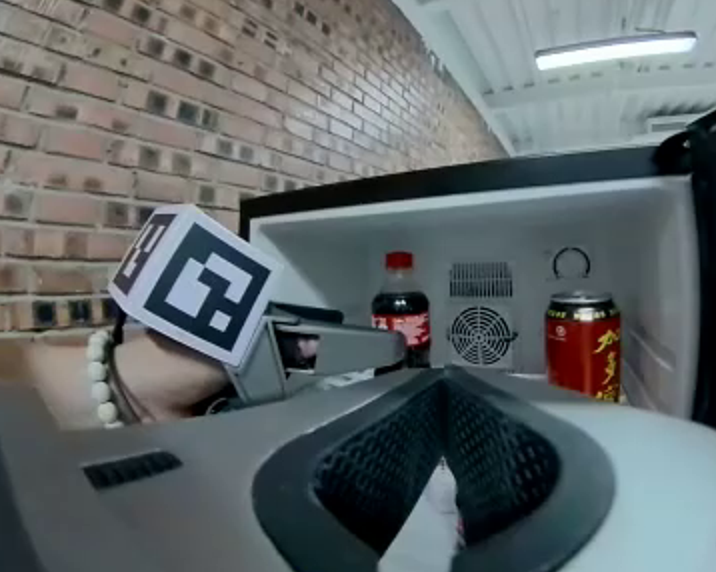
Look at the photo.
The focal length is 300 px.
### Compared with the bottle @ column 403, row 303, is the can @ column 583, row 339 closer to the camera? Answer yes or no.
yes

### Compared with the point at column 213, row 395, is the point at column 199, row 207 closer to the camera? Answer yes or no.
no

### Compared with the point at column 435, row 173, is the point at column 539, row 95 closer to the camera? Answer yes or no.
no

